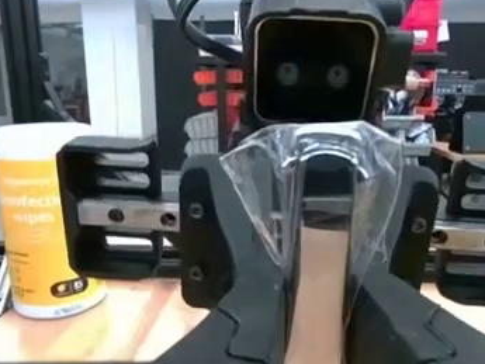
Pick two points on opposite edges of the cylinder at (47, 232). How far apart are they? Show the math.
True size: about 21.6 cm
Edge pixels: (40, 124), (54, 318)
Apparent size = sqrt((54 - 40)^2 + (318 - 124)^2) = 195 px
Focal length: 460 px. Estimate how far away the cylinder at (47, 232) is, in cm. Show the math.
Depth = focal length * true size / apparent size = 460 * 21.6 / 195 = 51.0 cm
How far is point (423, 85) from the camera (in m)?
2.112
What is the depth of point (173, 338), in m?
0.479
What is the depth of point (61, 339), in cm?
47.5
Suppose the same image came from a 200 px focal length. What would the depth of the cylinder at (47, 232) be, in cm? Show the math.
Depth = focal length * true size / apparent size = 200 * 21.6 / 195 = 22.2 cm
